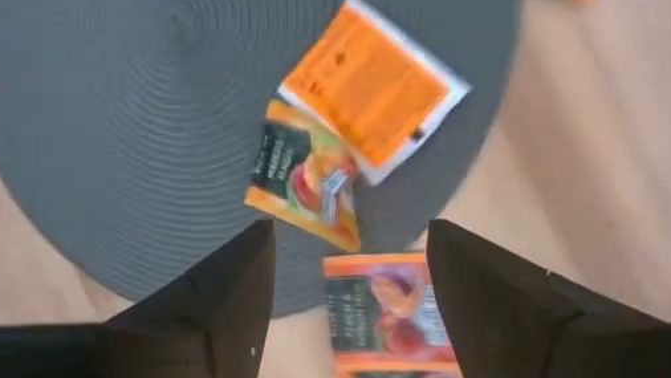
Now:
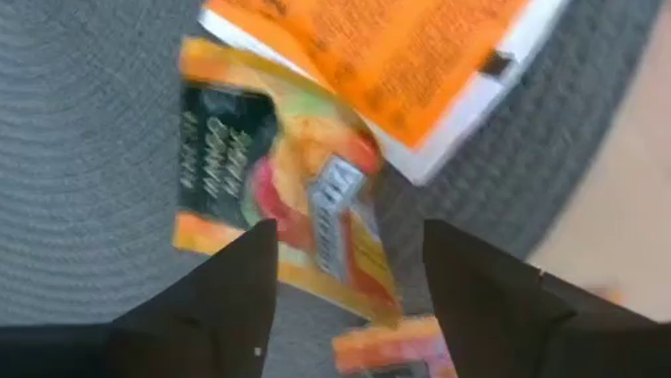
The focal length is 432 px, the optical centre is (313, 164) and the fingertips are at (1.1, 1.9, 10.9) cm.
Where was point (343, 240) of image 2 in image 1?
[335, 207]
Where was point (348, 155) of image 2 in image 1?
[343, 168]
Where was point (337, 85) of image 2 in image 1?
[342, 133]
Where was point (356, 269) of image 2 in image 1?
[339, 223]
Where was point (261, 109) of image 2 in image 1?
[303, 138]
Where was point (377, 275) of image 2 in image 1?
[349, 227]
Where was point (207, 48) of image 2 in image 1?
[279, 104]
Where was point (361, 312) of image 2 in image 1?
[339, 244]
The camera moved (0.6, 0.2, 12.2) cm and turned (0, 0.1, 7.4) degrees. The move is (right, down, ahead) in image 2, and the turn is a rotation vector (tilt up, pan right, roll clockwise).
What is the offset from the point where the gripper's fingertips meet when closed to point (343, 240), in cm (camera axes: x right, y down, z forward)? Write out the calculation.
Match in image 1: (335, 207)
Lens distortion: small
With the camera's turn undone = (335, 207) rotated by (0, -0.1, -7.4) degrees = (340, 204)
Disparity in y = 204 − 240 = -36 px
Pixels from centre = 204 − 164 = 40 px
Depth = (focal length × move down − pixels from centre × move ahead) ÷ disparity = (432 × 0.2 − 40 × 12.2) ÷ (-36) = (86.4 − 488) ÷ (-36) = -401.6 ÷ (-36) = 11.2 cm
Right of the camera = (x − centre x) × depth ÷ focal length = (343 − 313) × 11.2 ÷ 432 = 0.8 cm
Down from the camera = (y − centre y) × depth ÷ focal length = (240 − 164) × 11.2 ÷ 432 = 2.0 cm
From the fingertips = (right, down, depth) − fingertips = (0.8, 2.0, 11.2) − (1.1, 1.9, 10.9) = (-0.3, 0.1, 0.3) cm
Would the fingertips close on that exact spot? yes
